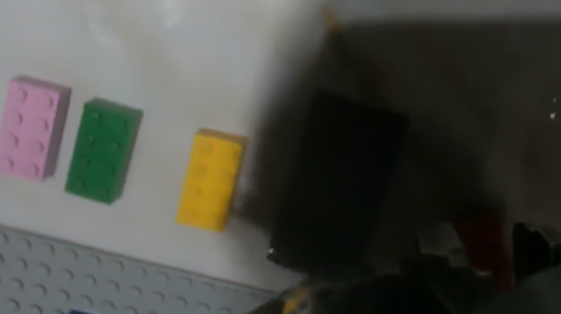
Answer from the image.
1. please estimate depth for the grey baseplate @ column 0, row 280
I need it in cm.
Depth: 22.4 centimeters.
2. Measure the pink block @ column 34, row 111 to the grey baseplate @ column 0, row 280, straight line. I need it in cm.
Straight line: 6.6 centimeters.
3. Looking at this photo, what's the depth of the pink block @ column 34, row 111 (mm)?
It's about 206 millimeters away.
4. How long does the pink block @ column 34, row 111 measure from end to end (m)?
0.031 meters, roughly.
